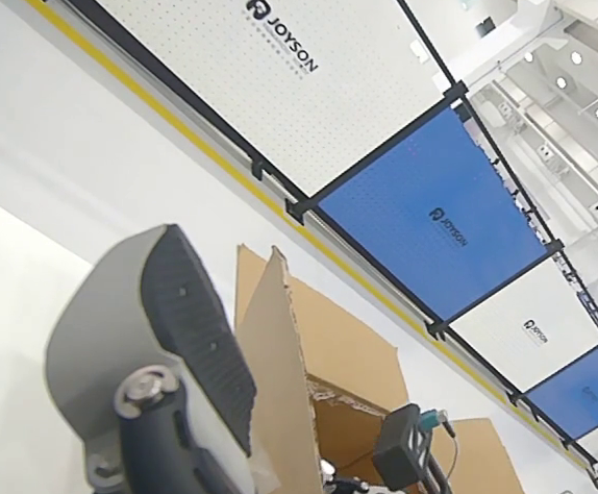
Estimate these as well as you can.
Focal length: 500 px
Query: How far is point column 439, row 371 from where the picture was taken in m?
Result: approx. 3.31 m
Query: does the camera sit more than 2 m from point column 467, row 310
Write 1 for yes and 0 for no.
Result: 1
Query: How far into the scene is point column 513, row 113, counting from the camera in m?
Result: approx. 8.58 m
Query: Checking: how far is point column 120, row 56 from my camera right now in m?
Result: approx. 2.41 m
